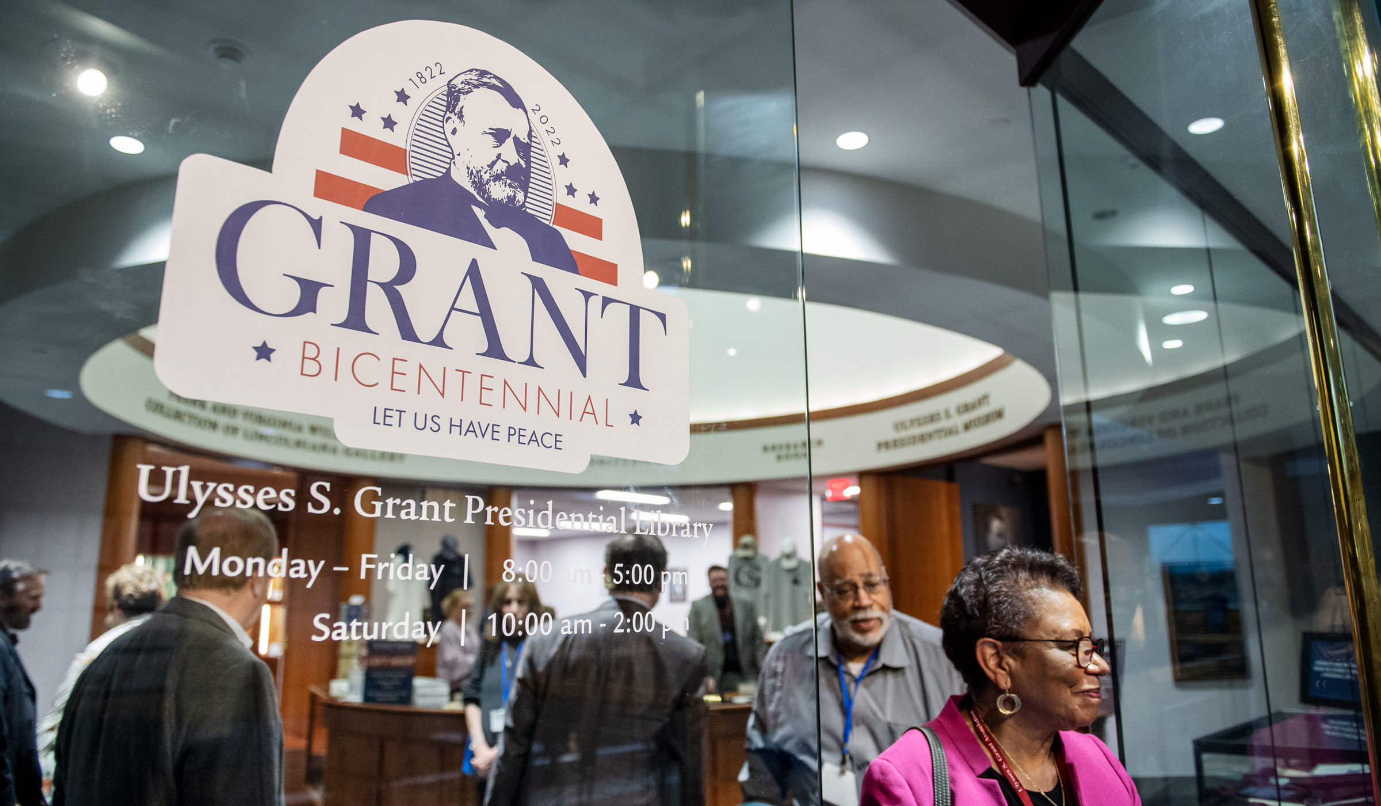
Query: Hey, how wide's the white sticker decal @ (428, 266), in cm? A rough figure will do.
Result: 63 cm
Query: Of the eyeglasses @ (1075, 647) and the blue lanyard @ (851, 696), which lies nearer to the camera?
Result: the eyeglasses
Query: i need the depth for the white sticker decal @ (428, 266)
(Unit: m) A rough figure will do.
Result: 1.27 m
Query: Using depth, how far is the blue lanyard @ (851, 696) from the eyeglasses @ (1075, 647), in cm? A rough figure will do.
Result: 89 cm
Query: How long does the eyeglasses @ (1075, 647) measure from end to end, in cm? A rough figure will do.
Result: 14 cm
